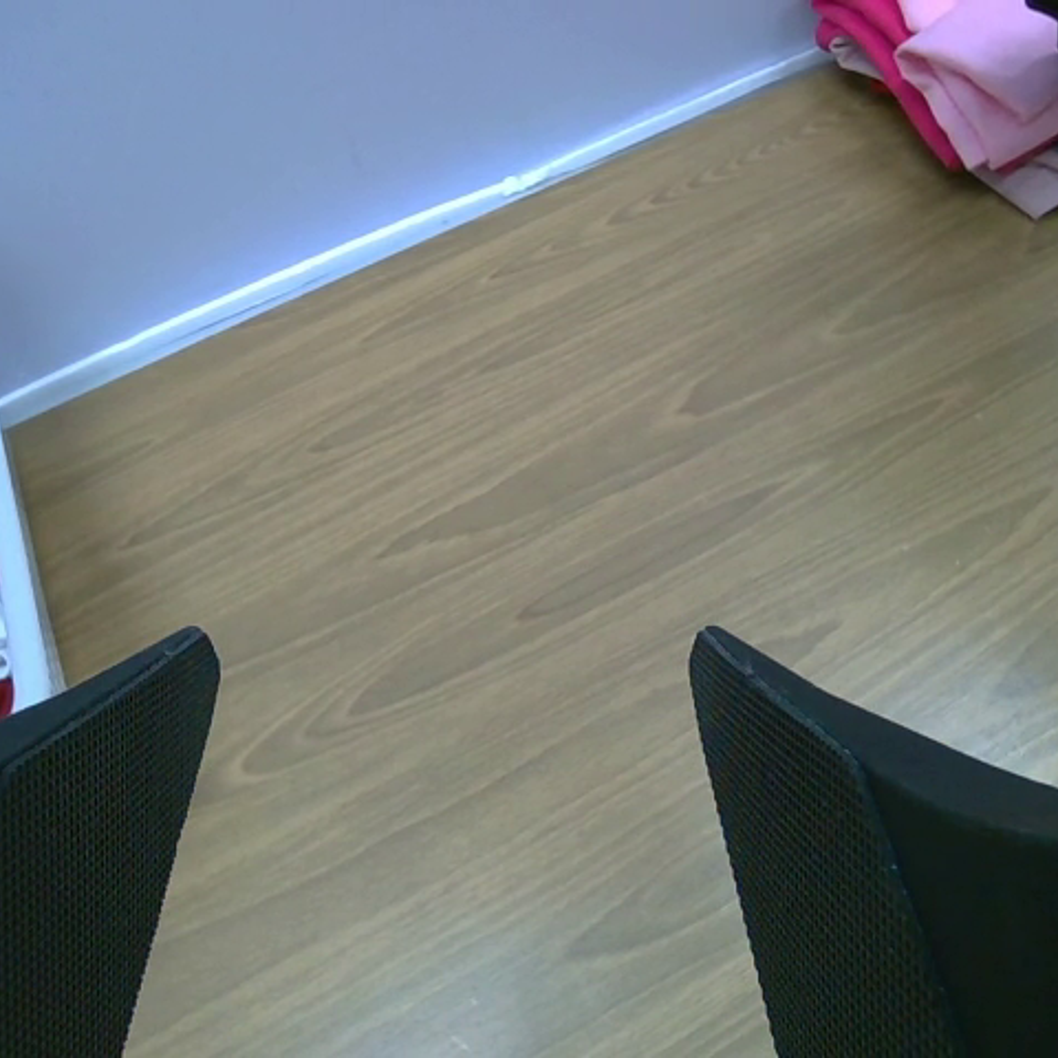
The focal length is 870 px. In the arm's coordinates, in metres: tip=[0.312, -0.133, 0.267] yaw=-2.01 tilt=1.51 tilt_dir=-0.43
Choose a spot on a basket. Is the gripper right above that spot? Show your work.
Basket: pixel (5, 554)
Going straight down, the gripper lands at: (567, 945)
Offset right in the picture ≈ -0.227 m
Offset up in the picture ≈ 0.142 m
Picture right, in the arm's axes = (cos(yaw), sin(yaw)) = (cos(-2.01), sin(-2.01)) = (-0.425, -0.905)
Picture up, in the arm's axes = (-sin(yaw), cos(yaw)) = (0.905, -0.425)
Move = offset right × picture right + offset up × picture up = -0.227 × (-0.425, -0.905) + 0.142 × (0.905, -0.425) = (0.225, 0.145) m
Target = tip + move = (0.312, -0.133) + (0.225, 0.145) = (0.537, 0.012) m
Distance to move = √(0.225² + 0.145²) = 0.268 m
Lined up (within 0.02 m)? 0.268 ≥ 0.02, so no
